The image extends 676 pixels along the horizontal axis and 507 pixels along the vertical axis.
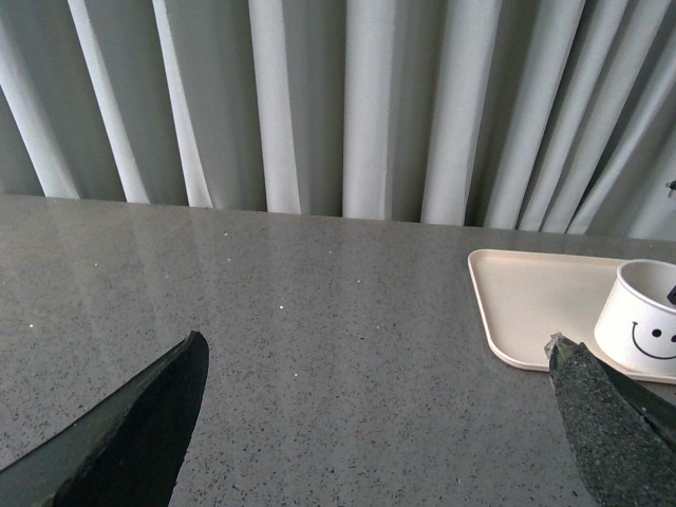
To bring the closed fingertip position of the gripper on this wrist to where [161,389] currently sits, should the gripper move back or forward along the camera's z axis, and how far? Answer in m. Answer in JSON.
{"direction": "back", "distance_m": 0.024}

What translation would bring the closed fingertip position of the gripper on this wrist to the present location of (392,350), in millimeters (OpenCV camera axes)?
(48, 72, 336)

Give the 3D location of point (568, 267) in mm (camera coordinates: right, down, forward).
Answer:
(322, 11, 582)

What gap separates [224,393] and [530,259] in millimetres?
449

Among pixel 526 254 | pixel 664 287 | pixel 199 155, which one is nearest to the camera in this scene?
pixel 664 287

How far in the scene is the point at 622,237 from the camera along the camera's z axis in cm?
68.6

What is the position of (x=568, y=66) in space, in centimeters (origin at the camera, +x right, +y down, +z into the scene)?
(29.9, -25.0, 53.9)

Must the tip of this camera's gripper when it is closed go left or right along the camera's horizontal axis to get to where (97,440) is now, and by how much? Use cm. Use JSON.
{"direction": "left", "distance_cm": 4.6}

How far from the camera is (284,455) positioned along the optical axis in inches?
13.17

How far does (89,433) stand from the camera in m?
0.066

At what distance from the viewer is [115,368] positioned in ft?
1.346

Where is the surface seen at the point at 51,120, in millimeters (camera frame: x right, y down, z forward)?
(-461, -224, 673)

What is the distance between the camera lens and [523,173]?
2.048 ft

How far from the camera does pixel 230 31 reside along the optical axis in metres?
0.586

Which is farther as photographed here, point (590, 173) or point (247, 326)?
point (590, 173)

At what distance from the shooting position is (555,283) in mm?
549

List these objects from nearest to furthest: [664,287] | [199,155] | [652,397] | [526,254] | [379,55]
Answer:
[652,397] → [664,287] → [379,55] → [526,254] → [199,155]

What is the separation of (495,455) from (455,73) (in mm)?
465

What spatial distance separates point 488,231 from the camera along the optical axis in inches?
26.52

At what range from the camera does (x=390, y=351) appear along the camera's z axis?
1.435ft

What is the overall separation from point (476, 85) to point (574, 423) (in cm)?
55.8

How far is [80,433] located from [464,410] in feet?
1.185

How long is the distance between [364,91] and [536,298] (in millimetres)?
354

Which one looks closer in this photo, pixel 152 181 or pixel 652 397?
pixel 652 397

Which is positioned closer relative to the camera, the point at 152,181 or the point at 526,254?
the point at 526,254

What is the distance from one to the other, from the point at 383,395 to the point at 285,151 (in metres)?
0.406

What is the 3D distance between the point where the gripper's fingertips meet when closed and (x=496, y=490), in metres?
0.284
